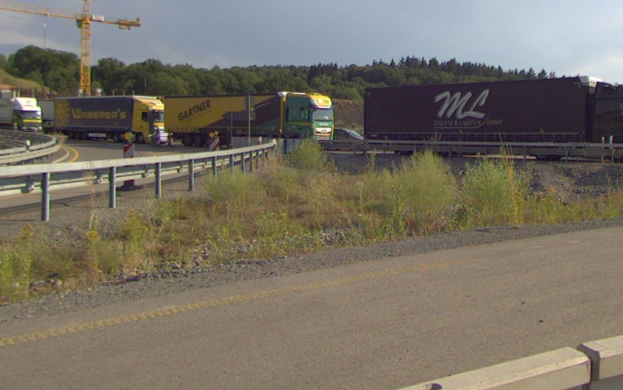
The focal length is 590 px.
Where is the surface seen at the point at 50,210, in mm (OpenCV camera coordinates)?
(-4959, 260, 11962)

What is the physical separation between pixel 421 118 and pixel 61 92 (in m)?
41.6

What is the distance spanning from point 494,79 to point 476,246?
25.6 meters

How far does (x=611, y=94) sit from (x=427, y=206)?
18239 millimetres

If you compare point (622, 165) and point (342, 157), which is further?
point (342, 157)

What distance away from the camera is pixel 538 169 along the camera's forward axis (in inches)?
914

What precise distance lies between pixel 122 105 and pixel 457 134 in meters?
34.3

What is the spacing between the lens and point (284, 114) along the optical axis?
136ft

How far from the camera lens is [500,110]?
30644mm

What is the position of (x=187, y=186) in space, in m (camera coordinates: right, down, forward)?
(-3.45, -0.26, 17.15)

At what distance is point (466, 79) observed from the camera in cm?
3157

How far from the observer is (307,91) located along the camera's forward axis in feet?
131

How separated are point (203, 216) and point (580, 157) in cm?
1975

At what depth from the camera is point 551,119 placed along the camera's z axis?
28.8 meters

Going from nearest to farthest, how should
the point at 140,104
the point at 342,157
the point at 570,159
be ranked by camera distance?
the point at 570,159 → the point at 342,157 → the point at 140,104

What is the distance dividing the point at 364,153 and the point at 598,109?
11989mm

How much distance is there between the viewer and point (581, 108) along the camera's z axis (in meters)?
27.8

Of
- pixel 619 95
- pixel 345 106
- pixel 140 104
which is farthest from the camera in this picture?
pixel 345 106

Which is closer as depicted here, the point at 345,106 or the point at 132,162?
the point at 132,162

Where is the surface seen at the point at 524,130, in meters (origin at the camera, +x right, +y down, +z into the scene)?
(10.95, -3.16, 29.50)

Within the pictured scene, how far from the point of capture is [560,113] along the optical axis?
2849 centimetres

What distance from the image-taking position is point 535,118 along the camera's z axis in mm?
29311

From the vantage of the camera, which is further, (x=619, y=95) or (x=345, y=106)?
(x=345, y=106)
